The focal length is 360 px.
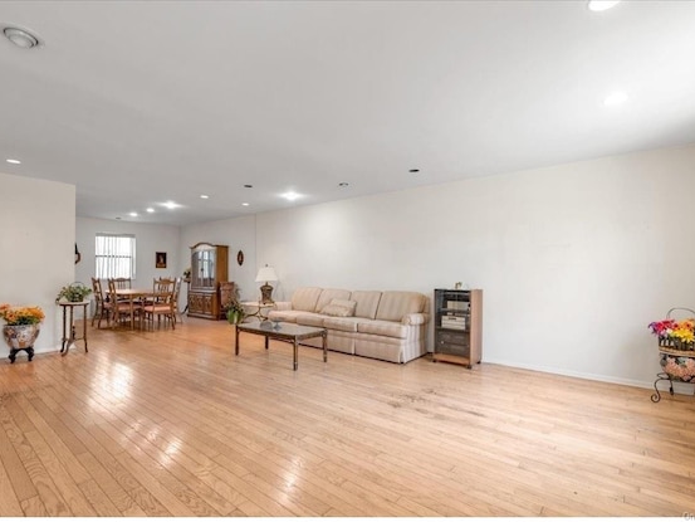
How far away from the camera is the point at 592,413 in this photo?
10.7 feet

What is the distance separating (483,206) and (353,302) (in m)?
2.51

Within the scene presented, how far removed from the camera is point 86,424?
2.78m

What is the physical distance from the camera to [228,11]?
5.86 feet

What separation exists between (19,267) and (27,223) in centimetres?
63

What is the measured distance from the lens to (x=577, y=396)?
3697mm

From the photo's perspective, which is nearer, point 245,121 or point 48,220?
point 245,121

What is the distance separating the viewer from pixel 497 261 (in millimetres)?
5010

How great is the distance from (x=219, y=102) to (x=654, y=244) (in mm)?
4577

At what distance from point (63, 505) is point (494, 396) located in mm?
3460

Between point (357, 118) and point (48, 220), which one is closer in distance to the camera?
point (357, 118)

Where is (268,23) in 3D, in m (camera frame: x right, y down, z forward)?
(-0.42, -1.24, 1.88)

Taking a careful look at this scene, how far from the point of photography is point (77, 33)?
6.32 feet

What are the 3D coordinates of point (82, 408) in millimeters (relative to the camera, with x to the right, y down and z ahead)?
(-2327, 1289, 3102)

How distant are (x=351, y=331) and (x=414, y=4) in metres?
4.27

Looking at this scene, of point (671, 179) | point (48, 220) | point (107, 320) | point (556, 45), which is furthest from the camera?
point (107, 320)

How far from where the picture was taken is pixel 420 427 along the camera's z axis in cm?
291

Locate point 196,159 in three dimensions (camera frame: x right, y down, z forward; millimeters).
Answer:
(-1796, -1210, 4248)

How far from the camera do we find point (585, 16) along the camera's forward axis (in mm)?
1886

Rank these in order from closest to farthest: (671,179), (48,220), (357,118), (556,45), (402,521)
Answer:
(402,521), (556,45), (357,118), (671,179), (48,220)

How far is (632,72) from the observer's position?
7.94ft

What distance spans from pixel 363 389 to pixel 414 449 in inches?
51.8
